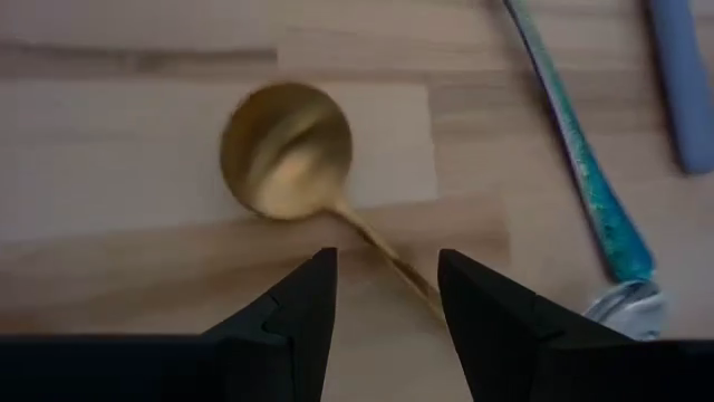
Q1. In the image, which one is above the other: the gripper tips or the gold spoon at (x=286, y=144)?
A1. the gold spoon at (x=286, y=144)

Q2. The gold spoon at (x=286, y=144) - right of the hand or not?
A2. nope

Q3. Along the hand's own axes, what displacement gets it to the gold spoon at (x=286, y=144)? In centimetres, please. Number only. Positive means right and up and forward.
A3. [-3.2, +3.5, +1.0]

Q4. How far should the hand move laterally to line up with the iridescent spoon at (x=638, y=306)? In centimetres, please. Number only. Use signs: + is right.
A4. +10.1

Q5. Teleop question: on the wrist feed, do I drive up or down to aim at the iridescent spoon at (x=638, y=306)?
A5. down

